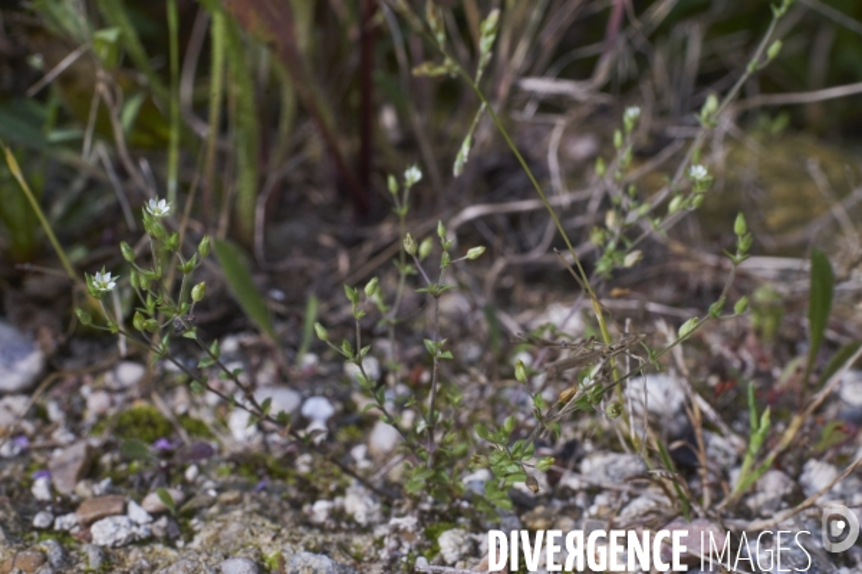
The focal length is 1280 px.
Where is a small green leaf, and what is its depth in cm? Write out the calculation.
Location: (819, 303)
Endpoints: (806, 379), (822, 251)
Span in pixels = √((822 − 806)² + (379 − 251)²) = 129 px
True span ≈ 2.3 cm
Depth = focal length × true span ÷ span in pixels = 1280 × 2.3 ÷ 129 = 22.8 cm
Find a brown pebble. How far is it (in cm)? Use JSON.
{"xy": [69, 467], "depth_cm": 21.9}
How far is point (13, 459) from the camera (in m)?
0.222
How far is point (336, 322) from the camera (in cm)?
25.2
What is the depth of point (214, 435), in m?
0.230
